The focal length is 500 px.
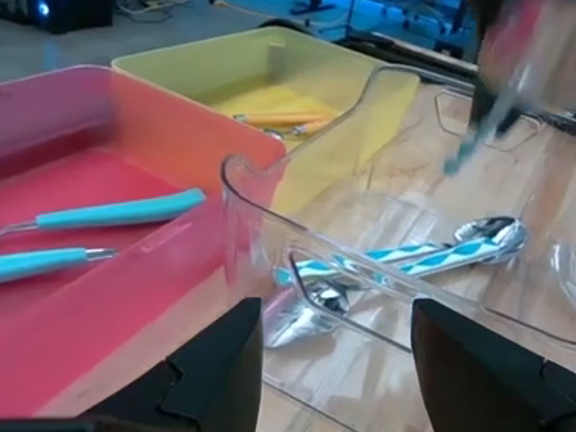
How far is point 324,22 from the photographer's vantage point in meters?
3.607

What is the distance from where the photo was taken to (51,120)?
367mm

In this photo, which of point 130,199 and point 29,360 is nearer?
point 29,360

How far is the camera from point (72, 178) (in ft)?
1.195

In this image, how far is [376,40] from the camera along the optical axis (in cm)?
78.4

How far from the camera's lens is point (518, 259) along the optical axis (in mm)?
376

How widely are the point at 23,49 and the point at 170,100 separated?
263.1cm

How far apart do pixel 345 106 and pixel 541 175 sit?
8.63 inches

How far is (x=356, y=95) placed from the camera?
543 millimetres

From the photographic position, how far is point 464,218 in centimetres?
41.6

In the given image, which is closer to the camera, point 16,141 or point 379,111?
point 16,141

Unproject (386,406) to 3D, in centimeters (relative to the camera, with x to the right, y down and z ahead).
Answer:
(5.0, 9.7, 24.7)

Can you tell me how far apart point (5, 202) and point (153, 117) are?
11.6 centimetres

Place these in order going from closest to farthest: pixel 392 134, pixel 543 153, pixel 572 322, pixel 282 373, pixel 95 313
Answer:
pixel 95 313 < pixel 282 373 < pixel 572 322 < pixel 392 134 < pixel 543 153

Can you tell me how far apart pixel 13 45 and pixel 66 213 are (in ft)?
8.991

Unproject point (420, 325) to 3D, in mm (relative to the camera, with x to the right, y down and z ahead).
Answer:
(27, 22, 98)

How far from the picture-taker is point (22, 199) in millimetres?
333

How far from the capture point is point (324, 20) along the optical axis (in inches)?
143.28

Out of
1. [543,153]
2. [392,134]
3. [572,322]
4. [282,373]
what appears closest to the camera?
[282,373]

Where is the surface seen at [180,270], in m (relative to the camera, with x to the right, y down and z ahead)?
(-0.059, 0.030, 0.270)

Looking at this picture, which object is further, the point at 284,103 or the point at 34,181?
the point at 284,103

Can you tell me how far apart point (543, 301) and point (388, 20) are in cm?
375.8
